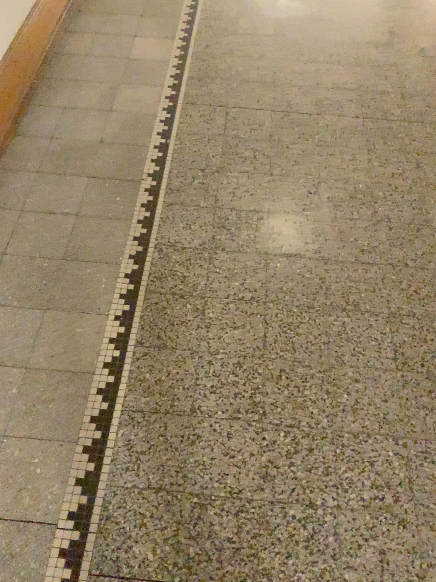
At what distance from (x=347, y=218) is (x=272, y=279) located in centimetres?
42

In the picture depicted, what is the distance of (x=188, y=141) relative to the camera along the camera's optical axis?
2023 mm

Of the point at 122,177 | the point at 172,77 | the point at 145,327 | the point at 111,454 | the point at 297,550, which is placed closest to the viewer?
the point at 297,550

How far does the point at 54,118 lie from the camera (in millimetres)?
2072

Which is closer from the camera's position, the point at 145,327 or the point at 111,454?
the point at 111,454

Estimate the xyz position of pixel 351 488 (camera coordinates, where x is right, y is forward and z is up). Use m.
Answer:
(0.36, 1.27, -0.54)

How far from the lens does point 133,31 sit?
2465mm

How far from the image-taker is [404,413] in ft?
4.55

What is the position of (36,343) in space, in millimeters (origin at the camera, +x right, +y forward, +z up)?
(-555, 1474, -179)

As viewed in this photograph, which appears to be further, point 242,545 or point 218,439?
point 218,439

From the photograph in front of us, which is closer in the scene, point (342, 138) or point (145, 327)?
point (145, 327)

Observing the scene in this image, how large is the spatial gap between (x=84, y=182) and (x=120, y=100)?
53 cm

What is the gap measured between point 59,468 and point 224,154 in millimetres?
1324

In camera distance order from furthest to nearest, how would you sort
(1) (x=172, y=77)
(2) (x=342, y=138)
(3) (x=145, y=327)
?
(1) (x=172, y=77) > (2) (x=342, y=138) > (3) (x=145, y=327)

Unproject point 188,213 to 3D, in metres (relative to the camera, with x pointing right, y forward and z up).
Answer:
(-0.11, 1.79, 0.27)

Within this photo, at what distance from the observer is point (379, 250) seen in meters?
1.73

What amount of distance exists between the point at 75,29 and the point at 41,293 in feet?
5.24

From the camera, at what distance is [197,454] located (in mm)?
1301

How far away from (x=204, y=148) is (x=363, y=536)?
150 cm

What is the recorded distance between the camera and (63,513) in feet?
3.98

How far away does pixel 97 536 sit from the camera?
1.19m

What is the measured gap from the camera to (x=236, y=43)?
2.45 m

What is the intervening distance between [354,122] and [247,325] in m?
1.15
